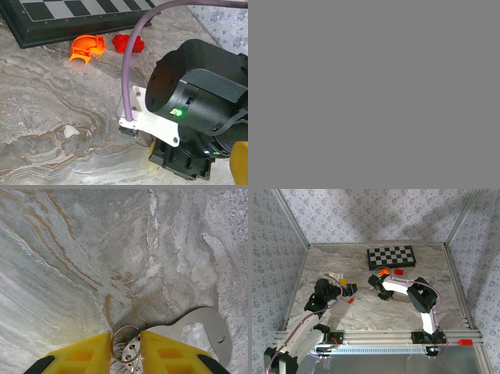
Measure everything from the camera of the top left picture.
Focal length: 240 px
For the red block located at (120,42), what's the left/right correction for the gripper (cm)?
2.0 centimeters right

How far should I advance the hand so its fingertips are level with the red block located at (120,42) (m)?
about 0.374 meters

